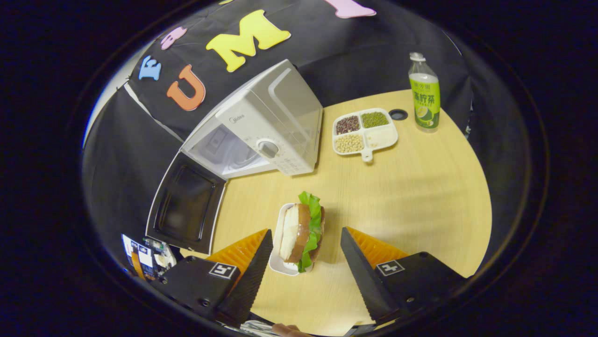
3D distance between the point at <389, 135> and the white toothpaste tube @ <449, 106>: Not in this picture.
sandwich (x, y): <302, 231>
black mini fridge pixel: Not in this picture.
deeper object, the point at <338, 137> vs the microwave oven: The point at <338, 137>.
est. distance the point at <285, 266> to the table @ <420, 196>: 27.3 centimeters.
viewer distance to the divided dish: 31.7 centimeters.
